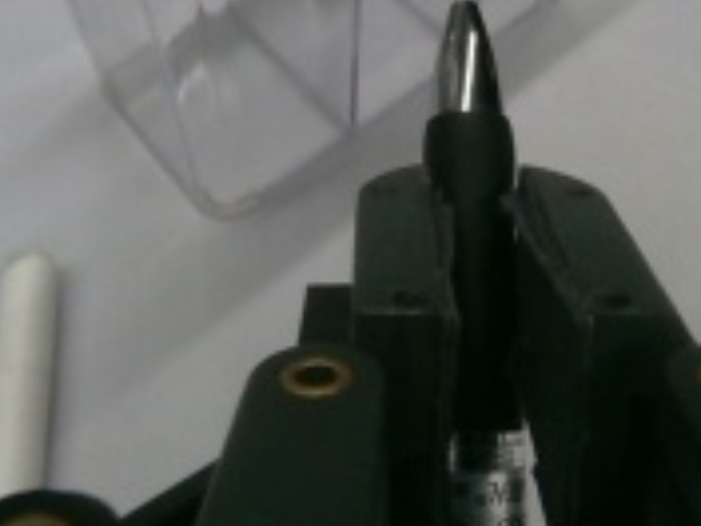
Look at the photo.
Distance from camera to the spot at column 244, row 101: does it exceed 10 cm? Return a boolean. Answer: True
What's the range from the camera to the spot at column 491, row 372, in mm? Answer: Approx. 85 mm
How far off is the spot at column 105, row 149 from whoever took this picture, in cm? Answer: Approx. 22.4 cm
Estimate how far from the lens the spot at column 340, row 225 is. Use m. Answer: Approx. 0.216 m
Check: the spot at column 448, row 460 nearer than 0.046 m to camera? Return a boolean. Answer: False
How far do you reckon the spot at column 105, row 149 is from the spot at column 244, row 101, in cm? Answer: Approx. 5.6 cm
